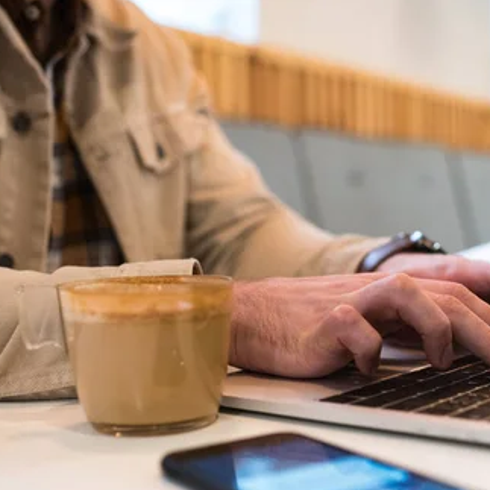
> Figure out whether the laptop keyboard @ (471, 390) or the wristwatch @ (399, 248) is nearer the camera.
the laptop keyboard
